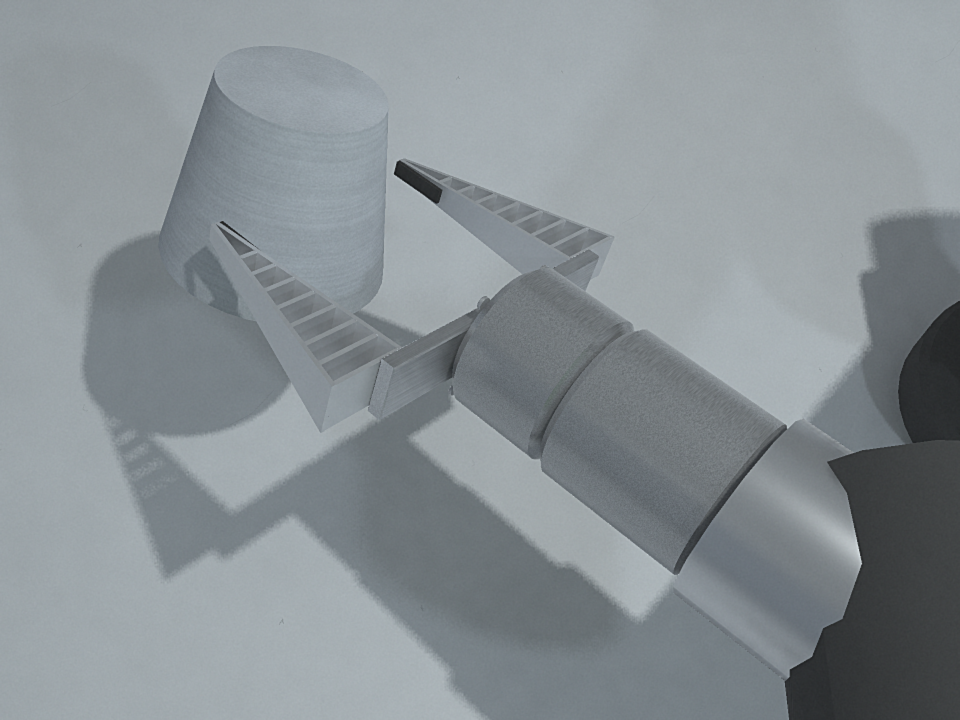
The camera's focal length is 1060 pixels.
the cup seen at 284,176 or the spot at 631,697 nearer camera: The cup seen at 284,176
3D distance between the spot at 150,310 and the cup seen at 284,176: 23 cm
the spot at 247,561 depth estimate: 51 cm
